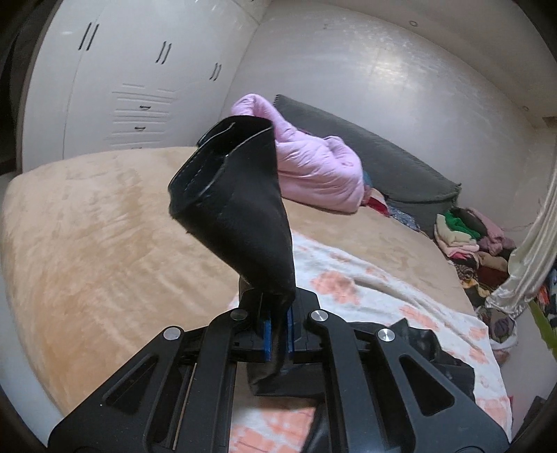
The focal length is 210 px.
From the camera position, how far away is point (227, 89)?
92.78 inches

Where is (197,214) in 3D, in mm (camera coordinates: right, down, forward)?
(-21, -2, 54)

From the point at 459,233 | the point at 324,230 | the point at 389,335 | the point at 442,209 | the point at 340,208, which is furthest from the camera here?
the point at 442,209

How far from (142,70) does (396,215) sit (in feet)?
8.476

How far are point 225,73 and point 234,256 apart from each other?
2.849m

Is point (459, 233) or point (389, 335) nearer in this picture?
point (389, 335)

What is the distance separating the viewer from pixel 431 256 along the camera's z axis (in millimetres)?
1151

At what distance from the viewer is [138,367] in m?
0.047

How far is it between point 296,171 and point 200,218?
3.006ft

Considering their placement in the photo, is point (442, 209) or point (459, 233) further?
point (442, 209)

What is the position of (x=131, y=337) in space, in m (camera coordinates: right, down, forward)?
(-0.208, 0.163, 0.219)

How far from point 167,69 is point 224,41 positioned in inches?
32.62

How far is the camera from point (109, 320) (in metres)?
0.220

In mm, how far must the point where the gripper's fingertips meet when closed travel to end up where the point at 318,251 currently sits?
517

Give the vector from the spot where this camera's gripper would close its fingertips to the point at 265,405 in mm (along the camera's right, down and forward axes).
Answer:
(-17, 211, 80)

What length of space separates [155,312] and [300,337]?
0.306 meters

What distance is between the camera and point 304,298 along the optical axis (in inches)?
3.79

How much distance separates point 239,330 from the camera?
76 mm

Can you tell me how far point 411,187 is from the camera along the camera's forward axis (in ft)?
5.721

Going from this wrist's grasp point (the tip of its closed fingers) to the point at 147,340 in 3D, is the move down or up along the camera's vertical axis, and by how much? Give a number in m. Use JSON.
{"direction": "down", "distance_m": 0.132}

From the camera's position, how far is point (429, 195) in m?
1.679

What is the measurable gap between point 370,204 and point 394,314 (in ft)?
4.135

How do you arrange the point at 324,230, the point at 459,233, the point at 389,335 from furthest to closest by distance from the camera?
the point at 459,233 > the point at 324,230 > the point at 389,335

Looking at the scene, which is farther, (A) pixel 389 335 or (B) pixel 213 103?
(B) pixel 213 103

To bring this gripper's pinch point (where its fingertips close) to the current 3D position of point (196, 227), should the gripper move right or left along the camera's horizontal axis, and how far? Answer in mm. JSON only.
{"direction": "left", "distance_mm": 22}

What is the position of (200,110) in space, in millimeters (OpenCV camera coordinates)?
(-926, -1329, 2175)

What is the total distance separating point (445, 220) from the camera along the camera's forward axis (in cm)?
155.1
